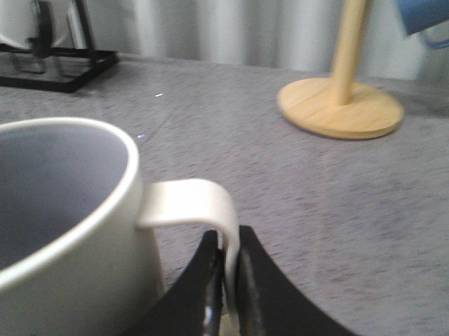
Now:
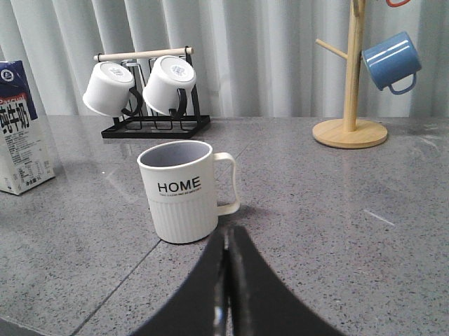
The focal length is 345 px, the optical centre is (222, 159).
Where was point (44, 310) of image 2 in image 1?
out of view
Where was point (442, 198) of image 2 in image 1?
out of view
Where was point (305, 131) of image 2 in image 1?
[265, 94]
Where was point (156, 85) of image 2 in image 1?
out of view
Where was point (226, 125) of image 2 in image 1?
[141, 72]
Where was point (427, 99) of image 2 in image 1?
[443, 55]
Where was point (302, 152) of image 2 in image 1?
[261, 140]
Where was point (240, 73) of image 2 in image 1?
out of view
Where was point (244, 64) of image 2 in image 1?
out of view
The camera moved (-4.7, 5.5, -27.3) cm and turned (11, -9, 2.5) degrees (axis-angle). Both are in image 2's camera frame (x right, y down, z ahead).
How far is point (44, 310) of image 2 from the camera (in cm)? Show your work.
Match in image 1: out of view, so can't triangulate
Depth by eye ≈ 32.3 cm
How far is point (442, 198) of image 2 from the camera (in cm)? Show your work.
Match in image 1: out of view, so can't triangulate
Depth by eye ≈ 42.3 cm
